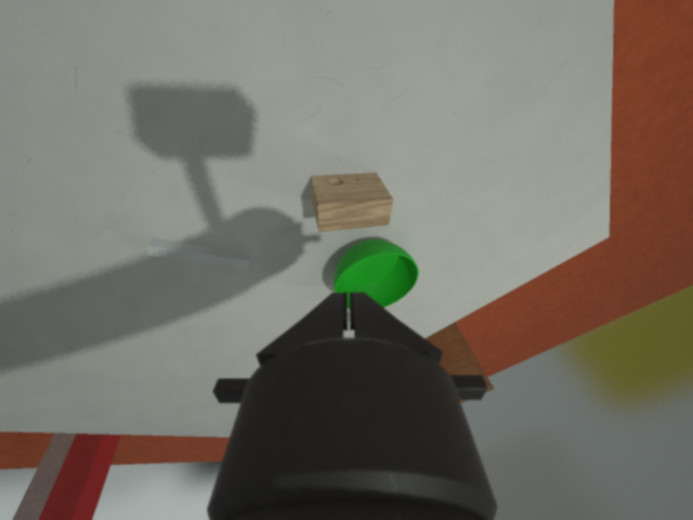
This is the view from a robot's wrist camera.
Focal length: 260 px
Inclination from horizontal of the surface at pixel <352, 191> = 90 deg
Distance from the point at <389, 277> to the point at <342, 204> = 16 cm
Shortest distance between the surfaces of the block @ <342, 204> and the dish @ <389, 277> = 4 cm
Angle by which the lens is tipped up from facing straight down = 46 deg
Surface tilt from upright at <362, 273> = 90 deg
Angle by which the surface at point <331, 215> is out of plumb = 90 deg
